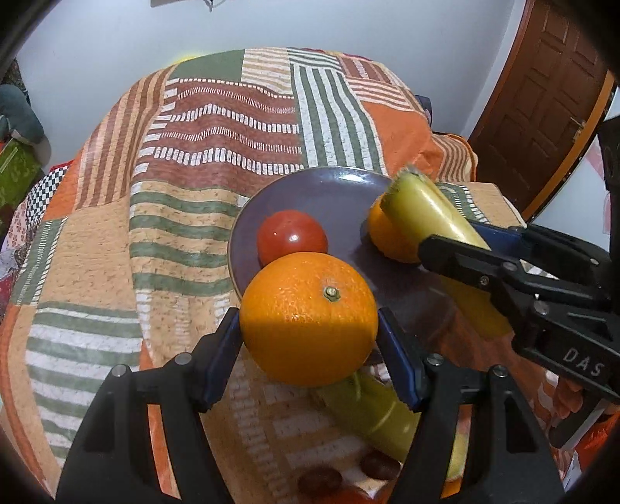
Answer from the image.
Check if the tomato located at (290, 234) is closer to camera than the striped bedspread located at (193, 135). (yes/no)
yes
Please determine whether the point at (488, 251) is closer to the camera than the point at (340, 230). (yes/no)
yes
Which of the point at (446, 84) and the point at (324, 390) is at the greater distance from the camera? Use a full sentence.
From the camera's viewpoint, the farther of the point at (446, 84) and the point at (324, 390) is the point at (446, 84).
